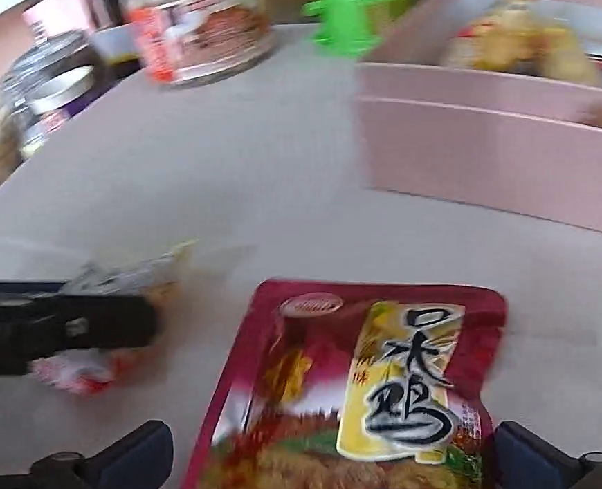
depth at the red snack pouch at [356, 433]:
0.138 m.
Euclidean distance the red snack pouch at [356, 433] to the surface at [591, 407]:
0.080 m.
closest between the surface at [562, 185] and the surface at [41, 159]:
The surface at [562, 185].
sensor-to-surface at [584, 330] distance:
0.167 m.
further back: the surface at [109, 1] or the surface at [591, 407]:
The surface at [109, 1].
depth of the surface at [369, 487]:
0.125 m.
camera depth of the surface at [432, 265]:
0.208 m.
